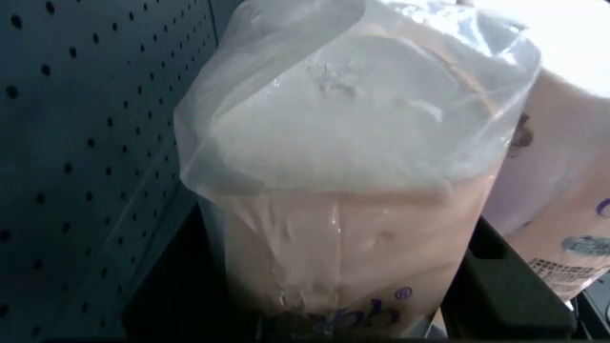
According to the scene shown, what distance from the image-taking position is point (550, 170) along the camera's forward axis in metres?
0.12

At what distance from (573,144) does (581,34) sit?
0.05m

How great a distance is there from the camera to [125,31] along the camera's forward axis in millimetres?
236

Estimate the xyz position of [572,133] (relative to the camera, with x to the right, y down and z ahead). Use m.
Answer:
(0.095, -0.015, 0.108)

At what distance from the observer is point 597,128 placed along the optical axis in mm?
102

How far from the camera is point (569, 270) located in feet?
0.45

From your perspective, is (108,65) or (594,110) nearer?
(594,110)

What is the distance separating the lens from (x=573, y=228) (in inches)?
4.85

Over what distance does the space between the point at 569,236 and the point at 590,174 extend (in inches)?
1.25

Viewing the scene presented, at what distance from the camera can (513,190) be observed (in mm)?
133

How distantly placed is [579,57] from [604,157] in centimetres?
4.0

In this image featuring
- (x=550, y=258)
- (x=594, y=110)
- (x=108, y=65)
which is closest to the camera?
(x=594, y=110)

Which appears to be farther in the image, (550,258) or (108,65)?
(108,65)

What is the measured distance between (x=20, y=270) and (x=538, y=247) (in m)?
0.26

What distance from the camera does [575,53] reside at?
11.7 cm

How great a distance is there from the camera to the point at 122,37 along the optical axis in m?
0.23

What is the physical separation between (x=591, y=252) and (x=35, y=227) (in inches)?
10.72

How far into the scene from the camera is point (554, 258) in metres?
0.14

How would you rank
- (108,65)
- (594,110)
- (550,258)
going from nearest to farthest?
(594,110), (550,258), (108,65)

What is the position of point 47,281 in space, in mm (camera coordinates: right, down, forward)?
(-150, 62, 180)

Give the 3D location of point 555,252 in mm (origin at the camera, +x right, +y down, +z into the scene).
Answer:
(109, 33, 134)
